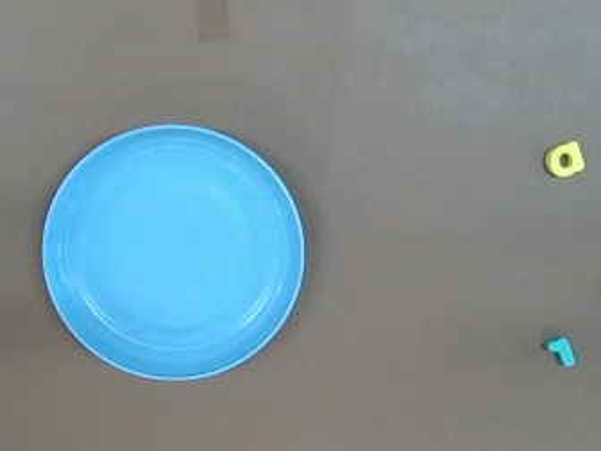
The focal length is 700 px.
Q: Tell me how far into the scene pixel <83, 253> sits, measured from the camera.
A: 20.7 inches
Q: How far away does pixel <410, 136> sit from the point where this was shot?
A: 21.7 inches
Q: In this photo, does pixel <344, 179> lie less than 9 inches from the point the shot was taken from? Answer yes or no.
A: No
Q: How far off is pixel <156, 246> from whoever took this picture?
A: 21.1 inches
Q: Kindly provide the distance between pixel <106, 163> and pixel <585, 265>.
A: 15.3 inches
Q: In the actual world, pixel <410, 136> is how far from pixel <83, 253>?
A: 10.6 inches
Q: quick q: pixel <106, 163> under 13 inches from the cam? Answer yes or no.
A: No
